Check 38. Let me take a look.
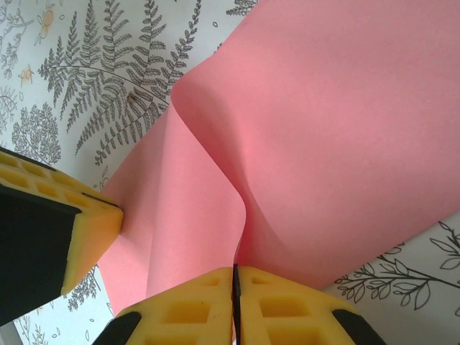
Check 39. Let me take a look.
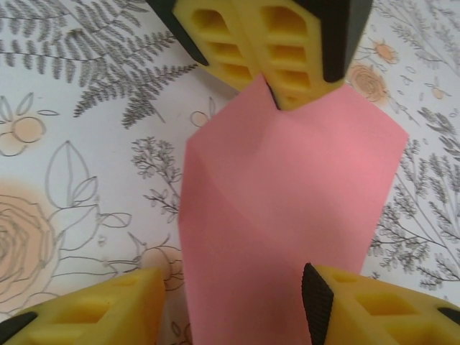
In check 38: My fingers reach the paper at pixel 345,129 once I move 0.034 metres to the right, 0.047 metres up and 0.014 metres forward.
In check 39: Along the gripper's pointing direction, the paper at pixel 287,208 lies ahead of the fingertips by 0.036 metres.
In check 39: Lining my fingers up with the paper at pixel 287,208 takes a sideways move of 0.024 metres to the right.
